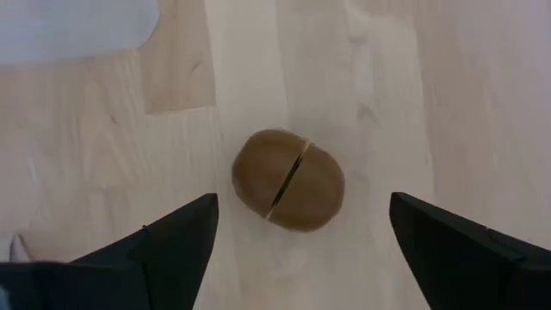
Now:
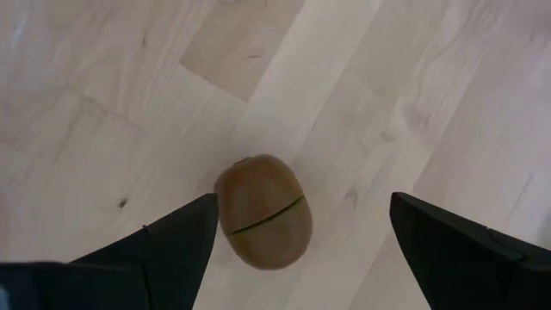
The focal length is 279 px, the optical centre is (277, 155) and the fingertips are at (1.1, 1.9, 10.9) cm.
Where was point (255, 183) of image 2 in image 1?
[260, 161]
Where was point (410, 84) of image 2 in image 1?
out of view
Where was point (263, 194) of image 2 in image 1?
[272, 164]
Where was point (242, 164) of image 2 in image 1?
[241, 154]
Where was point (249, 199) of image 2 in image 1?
[263, 178]
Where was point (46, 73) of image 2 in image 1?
[70, 191]
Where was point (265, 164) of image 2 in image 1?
[258, 141]
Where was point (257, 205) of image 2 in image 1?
[272, 176]
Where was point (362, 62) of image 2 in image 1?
out of view
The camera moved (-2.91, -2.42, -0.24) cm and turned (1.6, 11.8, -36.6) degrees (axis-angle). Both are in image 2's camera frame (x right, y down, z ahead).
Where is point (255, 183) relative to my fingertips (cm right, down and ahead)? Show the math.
Match in image 1: (260, 161)
Lens distortion: small
With the camera's turn undone = (260, 161) rotated by (-1.6, -11.8, 36.6) degrees = (202, 139)
Disparity in x = 202 − 255 = -53 px
Pixels from centre = 202 − 277 = -75 px
Depth = (focal length × move right − pixels from centre × move ahead) / disparity = (279 × (-2.91) − (-75) × (-0.24)) / (-53) = (-811.89 − 18) / (-53) = -829.89 / (-53) = 15.7 cm
Right of the camera = (x − centre x) × depth / focal length = (255 − 277) × 15.7 / 279 = -1.2 cm
Down from the camera = (y − centre y) × depth / focal length = (183 − 155) × 15.7 / 279 = 1.6 cm
Offset = (right, down, depth) − fingertips = (-1.2, 1.6, 15.7) − (1.1, 1.9, 10.9) = (-2.3, -0.3, 4.8) cm
Between the fingers? no
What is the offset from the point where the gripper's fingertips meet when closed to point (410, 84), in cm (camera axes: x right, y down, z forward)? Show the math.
Match in image 1: out of view, so can't triangulate
Depth ≈ 20.8 cm
Right of the camera = (x − centre x) × depth / focal length = (410 − 277) × 20.8 / 279 = 9.9 cm
Down from the camera = (y − centre y) × depth / focal length = (84 − 155) × 20.8 / 279 = -5.3 cm
Offset = (right, down, depth) − fingertips = (9.9, -5.3, 20.8) − (1.1, 1.9, 10.9) = (8.8, -7.2, 9.9) cm
Between the fingers? no
